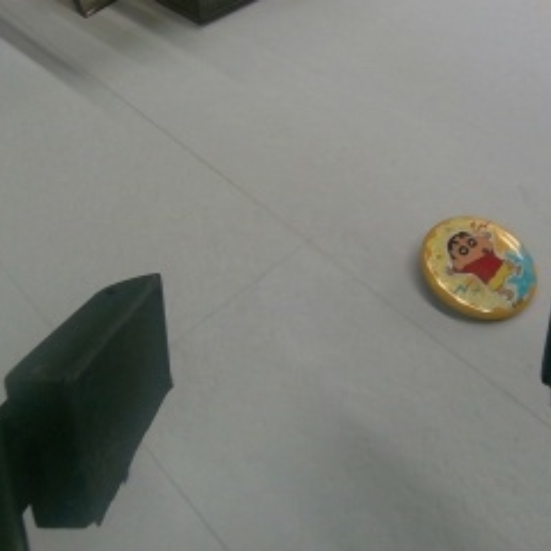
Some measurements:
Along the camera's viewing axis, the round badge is 18.5 cm out.
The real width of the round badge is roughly 4.4 cm.
